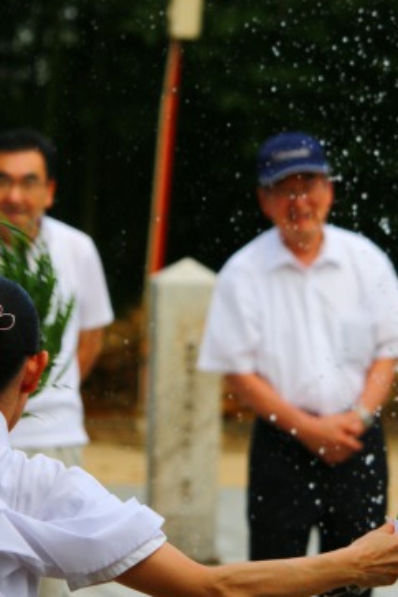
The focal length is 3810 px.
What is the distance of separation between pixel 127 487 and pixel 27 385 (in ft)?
54.1

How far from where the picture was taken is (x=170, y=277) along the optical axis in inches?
677

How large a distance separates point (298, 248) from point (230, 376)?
44 cm

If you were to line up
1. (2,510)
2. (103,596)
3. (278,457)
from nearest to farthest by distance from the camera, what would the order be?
(2,510)
(278,457)
(103,596)

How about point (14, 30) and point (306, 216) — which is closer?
point (306, 216)

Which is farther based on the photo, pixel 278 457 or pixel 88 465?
pixel 88 465

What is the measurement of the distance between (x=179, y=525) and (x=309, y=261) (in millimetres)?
5607

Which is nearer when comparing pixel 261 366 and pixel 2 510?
pixel 2 510

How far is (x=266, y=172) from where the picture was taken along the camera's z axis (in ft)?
37.8

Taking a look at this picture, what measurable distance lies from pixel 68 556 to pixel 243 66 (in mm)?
22519

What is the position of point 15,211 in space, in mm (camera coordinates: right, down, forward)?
(-551, -261, 11437)

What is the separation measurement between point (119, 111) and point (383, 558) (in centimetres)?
2422

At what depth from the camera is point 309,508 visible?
37.2ft

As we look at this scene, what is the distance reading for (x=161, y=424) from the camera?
685 inches

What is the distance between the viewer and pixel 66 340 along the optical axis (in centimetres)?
1135

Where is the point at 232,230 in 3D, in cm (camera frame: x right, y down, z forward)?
(26, -54, 2997)

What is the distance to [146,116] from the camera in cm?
3012

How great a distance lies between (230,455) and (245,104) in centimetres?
283

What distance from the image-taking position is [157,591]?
606 centimetres

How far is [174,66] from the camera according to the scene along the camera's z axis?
27203 millimetres

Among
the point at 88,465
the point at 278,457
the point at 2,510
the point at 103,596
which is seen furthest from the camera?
the point at 88,465

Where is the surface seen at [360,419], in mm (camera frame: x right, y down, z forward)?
(479, 359, 11265)

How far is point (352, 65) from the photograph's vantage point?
94.9 feet
